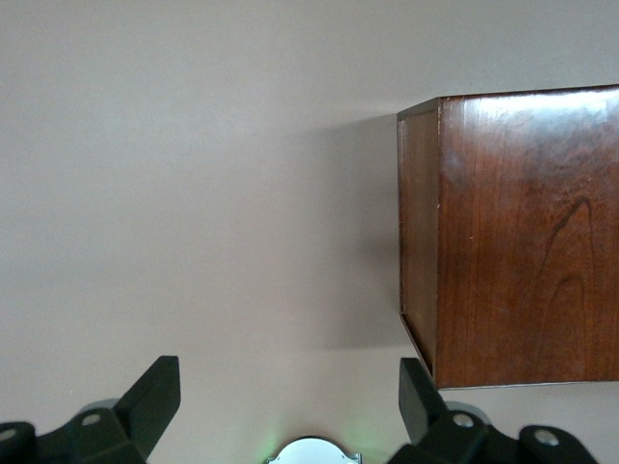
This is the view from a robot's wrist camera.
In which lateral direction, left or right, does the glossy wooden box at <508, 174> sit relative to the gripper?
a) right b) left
a
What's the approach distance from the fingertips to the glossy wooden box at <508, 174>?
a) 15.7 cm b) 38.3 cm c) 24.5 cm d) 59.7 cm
c
